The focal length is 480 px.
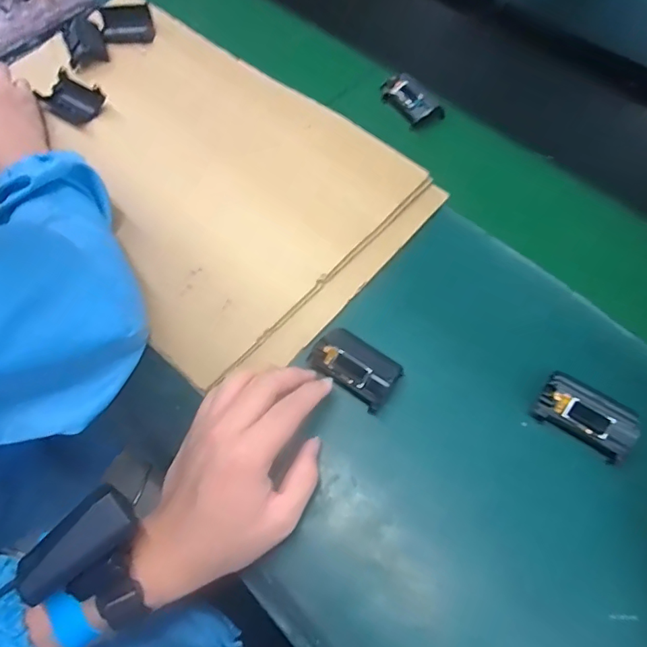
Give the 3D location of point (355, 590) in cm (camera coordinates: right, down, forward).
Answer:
(2.2, 18.7, 34.0)

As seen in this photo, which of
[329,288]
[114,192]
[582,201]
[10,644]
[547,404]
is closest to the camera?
[10,644]

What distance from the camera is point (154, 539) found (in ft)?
1.062

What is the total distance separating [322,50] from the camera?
868 mm

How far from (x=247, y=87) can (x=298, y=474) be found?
44.2cm

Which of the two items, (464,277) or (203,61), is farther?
(203,61)

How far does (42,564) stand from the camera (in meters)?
0.288

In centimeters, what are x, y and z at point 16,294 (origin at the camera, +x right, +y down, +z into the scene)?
(-20.0, -1.9, 31.6)

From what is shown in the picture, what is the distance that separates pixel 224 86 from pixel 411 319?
358 millimetres

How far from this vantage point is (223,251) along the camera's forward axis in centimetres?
46.4

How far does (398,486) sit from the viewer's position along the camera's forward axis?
0.373 m

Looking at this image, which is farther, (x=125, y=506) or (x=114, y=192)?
(x=114, y=192)

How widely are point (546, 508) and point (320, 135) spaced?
1.344 feet

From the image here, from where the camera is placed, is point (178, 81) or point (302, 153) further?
point (178, 81)

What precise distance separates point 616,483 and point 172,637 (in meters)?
0.407

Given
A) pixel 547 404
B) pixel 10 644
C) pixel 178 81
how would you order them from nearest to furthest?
1. pixel 10 644
2. pixel 547 404
3. pixel 178 81

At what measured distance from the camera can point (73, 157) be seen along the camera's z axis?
448mm

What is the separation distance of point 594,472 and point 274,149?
423 millimetres

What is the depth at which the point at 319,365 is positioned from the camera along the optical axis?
1.308 ft

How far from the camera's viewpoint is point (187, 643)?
1.471 feet

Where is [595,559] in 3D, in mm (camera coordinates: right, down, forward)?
(199, 173, 354)

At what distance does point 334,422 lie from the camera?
1.297ft

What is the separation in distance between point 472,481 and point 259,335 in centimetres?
21.1
